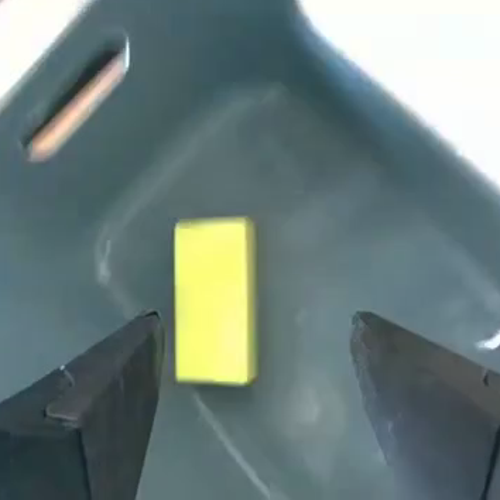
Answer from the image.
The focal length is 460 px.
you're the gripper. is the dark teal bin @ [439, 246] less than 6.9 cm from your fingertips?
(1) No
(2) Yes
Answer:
(1) No
